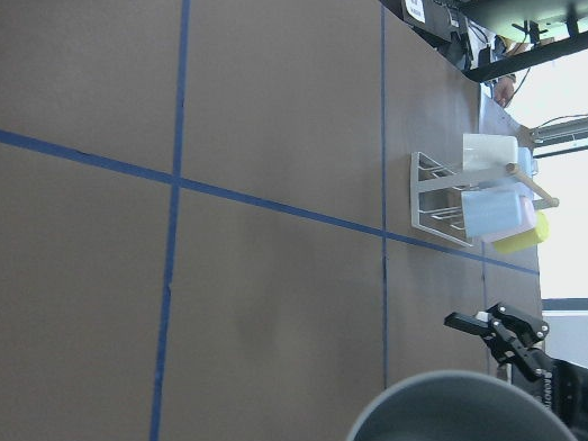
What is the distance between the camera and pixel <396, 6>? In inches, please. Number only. 41.1
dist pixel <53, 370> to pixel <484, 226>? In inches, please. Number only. 25.6
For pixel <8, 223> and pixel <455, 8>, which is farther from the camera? pixel <455, 8>
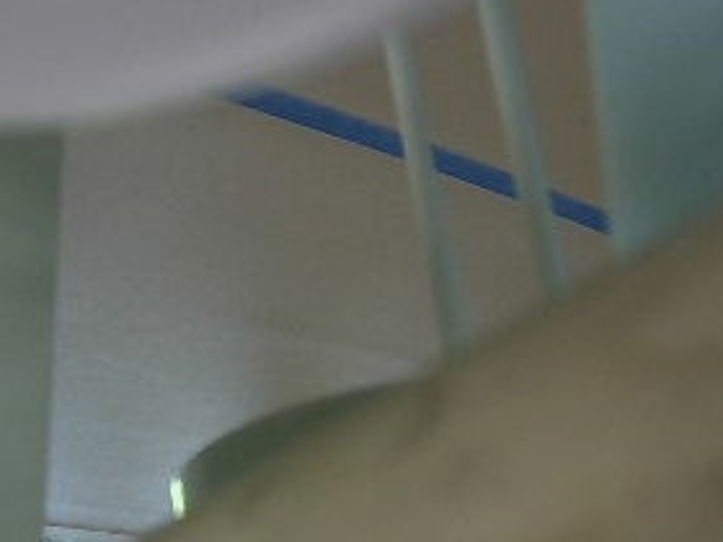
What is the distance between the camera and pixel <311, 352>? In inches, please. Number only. 17.5
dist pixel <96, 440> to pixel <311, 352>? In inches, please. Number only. 4.8
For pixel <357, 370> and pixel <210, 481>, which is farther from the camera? pixel <357, 370>
